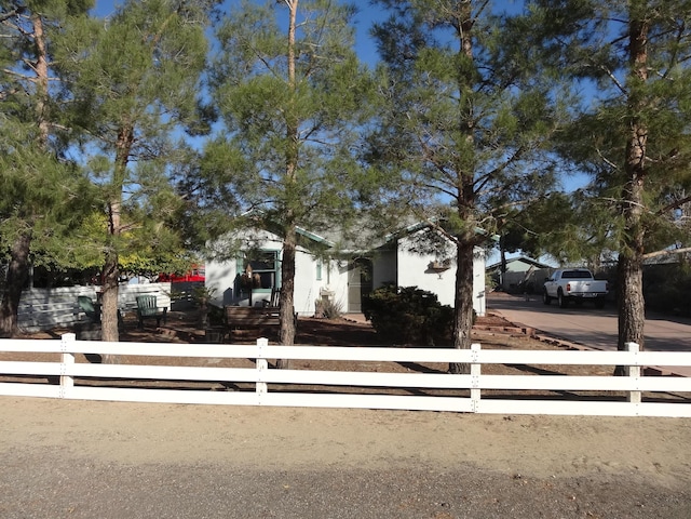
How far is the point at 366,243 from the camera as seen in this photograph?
27.0 feet

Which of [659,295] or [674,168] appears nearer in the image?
[674,168]

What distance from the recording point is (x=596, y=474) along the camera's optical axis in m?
4.58

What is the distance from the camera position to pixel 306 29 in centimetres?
841

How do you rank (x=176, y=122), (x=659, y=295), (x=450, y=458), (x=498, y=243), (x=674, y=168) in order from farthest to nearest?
1. (x=659, y=295)
2. (x=498, y=243)
3. (x=176, y=122)
4. (x=674, y=168)
5. (x=450, y=458)

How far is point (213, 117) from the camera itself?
8805 mm

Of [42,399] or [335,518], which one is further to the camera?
[42,399]

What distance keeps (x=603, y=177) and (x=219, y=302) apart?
42.5ft

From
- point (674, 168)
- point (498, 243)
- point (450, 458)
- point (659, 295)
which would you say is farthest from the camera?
point (659, 295)

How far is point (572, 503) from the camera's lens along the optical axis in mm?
4035

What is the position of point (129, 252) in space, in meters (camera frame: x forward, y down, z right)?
(7.73, -0.10, -3.07)

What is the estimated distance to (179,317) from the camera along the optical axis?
1798 centimetres

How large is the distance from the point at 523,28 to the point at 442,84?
1.39 m

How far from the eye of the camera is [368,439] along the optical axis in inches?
213

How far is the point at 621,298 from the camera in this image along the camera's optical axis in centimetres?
762

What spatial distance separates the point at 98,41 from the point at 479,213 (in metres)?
5.82

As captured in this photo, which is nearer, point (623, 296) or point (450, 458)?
point (450, 458)

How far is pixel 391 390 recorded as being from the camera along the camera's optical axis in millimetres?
7414

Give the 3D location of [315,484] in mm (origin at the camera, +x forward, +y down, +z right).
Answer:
(4340, 1793, -237)

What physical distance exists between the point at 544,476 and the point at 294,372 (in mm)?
3026

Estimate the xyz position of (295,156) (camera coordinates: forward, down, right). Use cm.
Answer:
(728, -138, -67)

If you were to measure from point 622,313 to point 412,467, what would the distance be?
4.53 m

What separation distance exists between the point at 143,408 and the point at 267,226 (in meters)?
2.92
